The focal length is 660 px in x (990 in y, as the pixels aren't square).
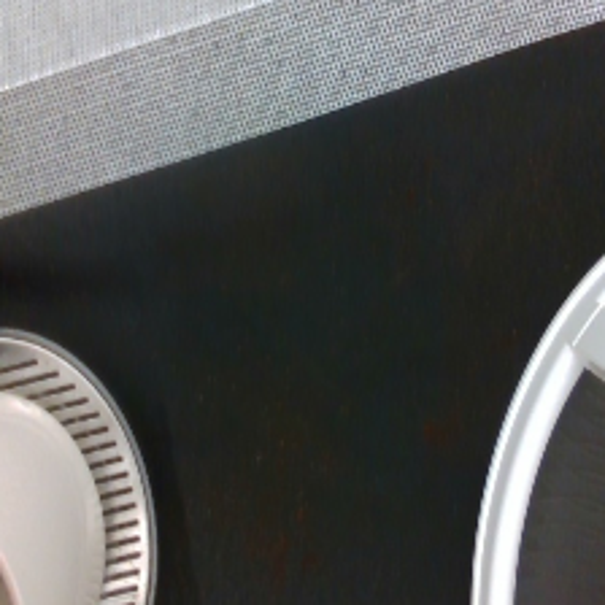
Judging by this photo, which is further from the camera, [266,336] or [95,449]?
[266,336]

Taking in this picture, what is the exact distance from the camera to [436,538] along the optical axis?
0.363 metres

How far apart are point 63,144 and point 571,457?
0.281m

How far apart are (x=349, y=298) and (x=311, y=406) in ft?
0.145

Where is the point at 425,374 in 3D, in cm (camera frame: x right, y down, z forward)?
(6.1, 2.5, 35.5)

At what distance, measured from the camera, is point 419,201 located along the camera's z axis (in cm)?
34.7

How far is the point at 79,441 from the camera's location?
330 millimetres

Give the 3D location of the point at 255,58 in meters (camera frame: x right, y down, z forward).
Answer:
(-0.029, -0.084, 0.341)

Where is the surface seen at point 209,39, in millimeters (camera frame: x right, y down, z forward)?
(-53, -90, 341)

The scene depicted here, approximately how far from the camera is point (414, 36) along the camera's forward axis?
340mm

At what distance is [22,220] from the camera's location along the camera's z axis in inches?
13.65

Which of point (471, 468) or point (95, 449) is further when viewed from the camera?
point (471, 468)

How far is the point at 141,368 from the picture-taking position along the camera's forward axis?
354 mm

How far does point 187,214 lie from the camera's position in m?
0.348

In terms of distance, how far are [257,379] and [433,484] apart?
0.103m

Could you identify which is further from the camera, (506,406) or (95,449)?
(506,406)

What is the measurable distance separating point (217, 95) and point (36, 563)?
0.559ft

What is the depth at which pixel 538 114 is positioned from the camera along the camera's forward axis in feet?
1.128

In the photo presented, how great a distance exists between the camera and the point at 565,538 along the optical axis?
345 millimetres

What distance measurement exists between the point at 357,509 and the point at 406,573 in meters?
0.036

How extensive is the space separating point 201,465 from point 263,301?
2.71 inches
